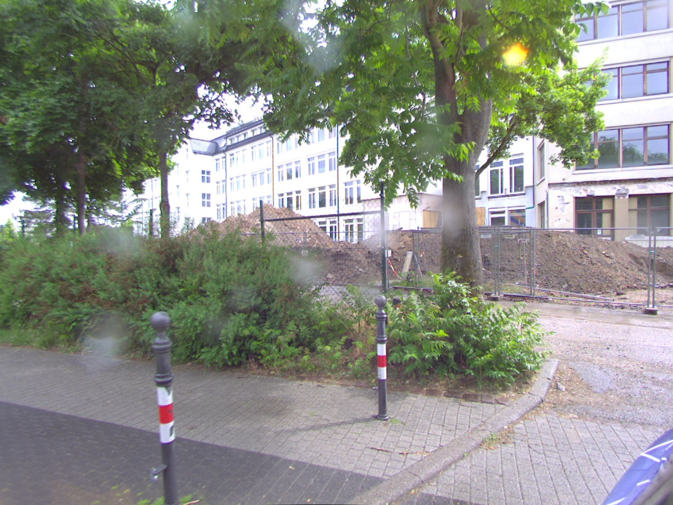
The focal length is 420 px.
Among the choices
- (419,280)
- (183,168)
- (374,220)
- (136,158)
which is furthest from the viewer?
(183,168)

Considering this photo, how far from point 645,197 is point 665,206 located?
4.70 m

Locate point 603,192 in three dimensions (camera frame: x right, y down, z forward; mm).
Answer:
(16908, -3703, 27216)

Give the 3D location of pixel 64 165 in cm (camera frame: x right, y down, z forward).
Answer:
(-817, -252, 1216)

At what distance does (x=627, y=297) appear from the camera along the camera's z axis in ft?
40.2

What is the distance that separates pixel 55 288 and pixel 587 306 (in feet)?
38.5

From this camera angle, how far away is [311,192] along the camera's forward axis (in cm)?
5358

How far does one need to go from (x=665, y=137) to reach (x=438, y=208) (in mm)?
17072

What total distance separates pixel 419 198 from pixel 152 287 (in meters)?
3.79

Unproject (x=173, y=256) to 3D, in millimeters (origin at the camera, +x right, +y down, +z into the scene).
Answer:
(-2533, 65, 6398)

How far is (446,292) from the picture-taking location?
4.84m

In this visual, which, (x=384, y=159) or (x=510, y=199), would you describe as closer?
(x=384, y=159)

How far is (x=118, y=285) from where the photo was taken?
19.7 ft

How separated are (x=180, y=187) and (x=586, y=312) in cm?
7190

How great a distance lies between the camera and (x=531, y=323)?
335 inches

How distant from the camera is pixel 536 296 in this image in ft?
39.6

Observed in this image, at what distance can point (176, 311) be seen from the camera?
535 centimetres

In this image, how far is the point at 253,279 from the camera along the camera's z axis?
5.57 metres

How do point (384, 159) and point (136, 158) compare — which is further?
point (136, 158)

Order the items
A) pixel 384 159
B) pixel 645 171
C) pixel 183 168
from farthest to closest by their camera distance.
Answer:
pixel 183 168
pixel 645 171
pixel 384 159

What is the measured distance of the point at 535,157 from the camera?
33.6 m

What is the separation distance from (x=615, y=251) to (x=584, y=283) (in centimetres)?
424

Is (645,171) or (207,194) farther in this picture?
(207,194)
